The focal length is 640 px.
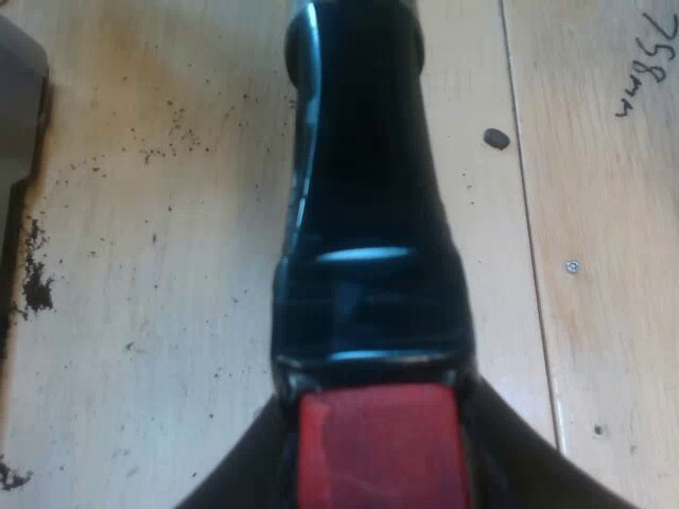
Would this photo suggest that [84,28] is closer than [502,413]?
No

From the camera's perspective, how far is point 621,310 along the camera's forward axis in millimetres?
282

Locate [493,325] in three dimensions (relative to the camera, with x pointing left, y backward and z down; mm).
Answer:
(-64, -284, 24)

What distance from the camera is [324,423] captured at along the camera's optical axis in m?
0.08

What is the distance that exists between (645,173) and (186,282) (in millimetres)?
220

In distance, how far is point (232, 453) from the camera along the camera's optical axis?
3.53 inches

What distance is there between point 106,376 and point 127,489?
5.0cm

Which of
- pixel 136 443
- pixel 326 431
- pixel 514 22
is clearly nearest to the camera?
pixel 326 431

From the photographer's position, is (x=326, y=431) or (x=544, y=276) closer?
(x=326, y=431)

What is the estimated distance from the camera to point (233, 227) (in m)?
0.31

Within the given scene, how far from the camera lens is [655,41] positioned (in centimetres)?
32.8

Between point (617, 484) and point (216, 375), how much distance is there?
17.1 cm

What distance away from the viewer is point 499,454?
0.280 feet

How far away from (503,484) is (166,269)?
0.815 feet

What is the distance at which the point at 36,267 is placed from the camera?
30.7cm

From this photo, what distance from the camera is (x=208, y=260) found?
0.30 meters

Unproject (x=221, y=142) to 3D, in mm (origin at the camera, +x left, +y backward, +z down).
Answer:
(64, -324, -65)

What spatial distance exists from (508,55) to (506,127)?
0.04 meters

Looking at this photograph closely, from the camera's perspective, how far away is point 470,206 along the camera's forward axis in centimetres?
30.4

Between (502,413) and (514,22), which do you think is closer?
(502,413)

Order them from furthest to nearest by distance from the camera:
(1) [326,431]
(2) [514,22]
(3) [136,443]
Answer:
(2) [514,22] → (3) [136,443] → (1) [326,431]

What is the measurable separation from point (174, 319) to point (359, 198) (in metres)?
0.21

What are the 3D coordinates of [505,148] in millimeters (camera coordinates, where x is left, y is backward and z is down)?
(-76, -313, -59)
